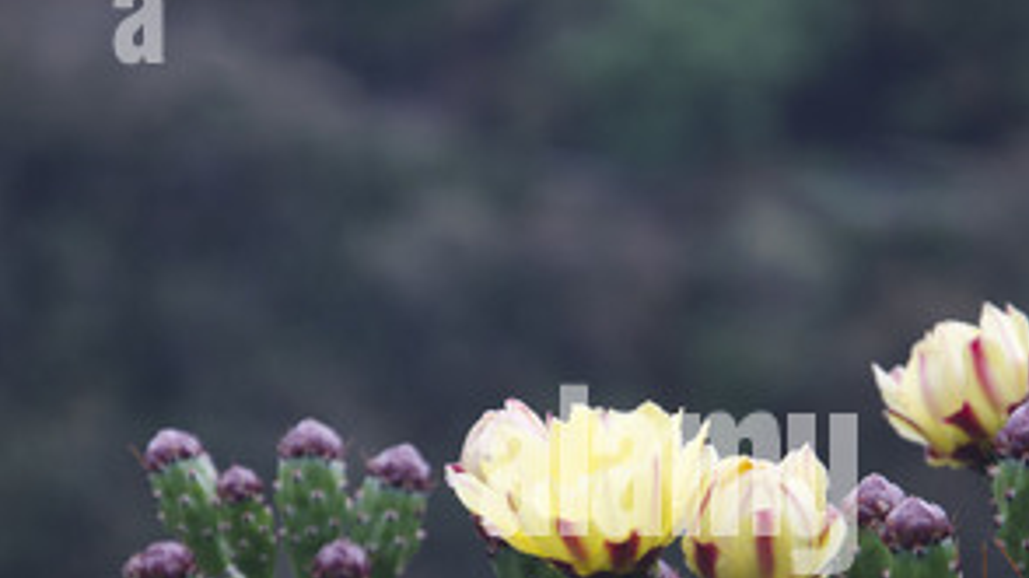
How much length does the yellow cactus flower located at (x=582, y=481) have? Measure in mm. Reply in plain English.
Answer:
69 millimetres or so.
